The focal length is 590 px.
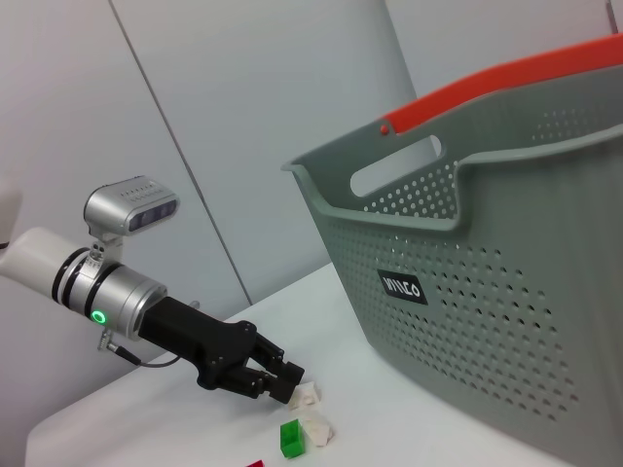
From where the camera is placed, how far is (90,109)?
0.730 metres

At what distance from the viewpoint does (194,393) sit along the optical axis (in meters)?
0.632

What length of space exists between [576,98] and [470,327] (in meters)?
0.278

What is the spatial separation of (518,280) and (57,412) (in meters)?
0.668

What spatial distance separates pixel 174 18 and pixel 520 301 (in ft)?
2.028

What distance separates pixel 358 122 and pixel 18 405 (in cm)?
59.1

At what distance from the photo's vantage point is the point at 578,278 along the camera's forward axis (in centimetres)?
26.1

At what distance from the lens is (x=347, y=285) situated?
0.514m

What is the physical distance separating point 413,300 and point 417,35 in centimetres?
50.4

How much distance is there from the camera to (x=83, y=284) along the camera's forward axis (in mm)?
491

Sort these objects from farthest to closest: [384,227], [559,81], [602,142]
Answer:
[559,81], [384,227], [602,142]

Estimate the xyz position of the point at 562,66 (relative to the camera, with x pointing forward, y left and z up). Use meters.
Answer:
(0.524, -0.215, 0.149)

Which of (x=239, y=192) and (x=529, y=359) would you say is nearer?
(x=529, y=359)

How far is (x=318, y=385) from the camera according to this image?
1.780ft

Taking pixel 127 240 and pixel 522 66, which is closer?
pixel 522 66

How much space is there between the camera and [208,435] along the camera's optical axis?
537 mm

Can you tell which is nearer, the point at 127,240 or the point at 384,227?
the point at 384,227

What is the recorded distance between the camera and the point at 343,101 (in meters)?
0.856

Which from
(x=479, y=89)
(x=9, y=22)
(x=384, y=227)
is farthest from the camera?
(x=9, y=22)

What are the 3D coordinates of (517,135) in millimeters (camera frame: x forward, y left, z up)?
(593, -200, 100)

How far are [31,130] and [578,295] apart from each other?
654mm

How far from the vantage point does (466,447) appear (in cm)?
39.1

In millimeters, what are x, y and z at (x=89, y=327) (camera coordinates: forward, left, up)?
(765, 294, -118)
